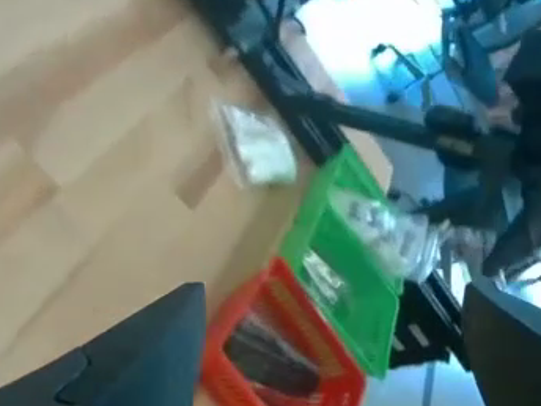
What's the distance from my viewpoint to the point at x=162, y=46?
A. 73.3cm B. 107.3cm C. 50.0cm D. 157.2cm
C
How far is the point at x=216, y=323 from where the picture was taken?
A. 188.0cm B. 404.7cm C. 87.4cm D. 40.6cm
D
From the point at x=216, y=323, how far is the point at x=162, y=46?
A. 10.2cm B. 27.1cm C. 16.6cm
B
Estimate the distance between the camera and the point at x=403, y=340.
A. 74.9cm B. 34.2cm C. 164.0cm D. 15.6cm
A
